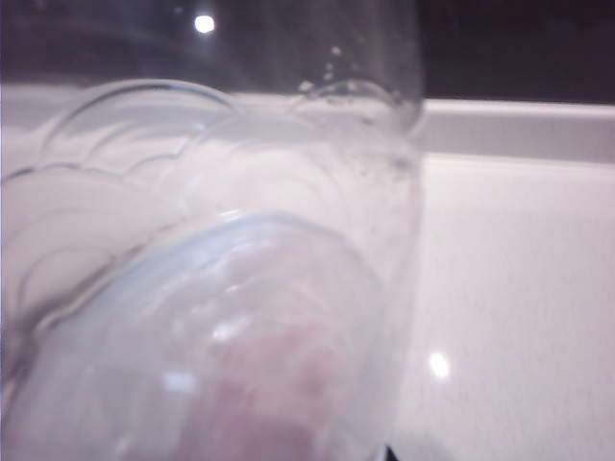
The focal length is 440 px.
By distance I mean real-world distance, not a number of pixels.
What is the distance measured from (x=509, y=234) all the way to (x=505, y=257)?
0.033 meters

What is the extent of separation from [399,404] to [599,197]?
302mm

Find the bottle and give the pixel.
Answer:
(222, 289)

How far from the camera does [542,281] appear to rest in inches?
11.81

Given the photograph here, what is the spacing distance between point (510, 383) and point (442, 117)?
0.980 ft

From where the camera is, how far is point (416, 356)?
0.249m

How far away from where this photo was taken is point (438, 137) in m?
0.463

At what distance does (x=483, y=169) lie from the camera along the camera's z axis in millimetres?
456

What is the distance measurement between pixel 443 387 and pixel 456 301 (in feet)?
0.236

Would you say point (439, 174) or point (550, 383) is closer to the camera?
point (550, 383)

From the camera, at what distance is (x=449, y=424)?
8.35 inches

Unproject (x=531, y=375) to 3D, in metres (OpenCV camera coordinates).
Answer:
(0.117, 0.078, 0.235)

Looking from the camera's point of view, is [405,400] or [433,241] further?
[433,241]

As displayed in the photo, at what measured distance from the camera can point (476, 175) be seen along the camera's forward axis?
44.6 centimetres

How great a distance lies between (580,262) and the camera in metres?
0.316

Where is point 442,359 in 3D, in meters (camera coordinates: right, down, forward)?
(0.073, 0.073, 0.247)

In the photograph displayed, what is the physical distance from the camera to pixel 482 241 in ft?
1.129
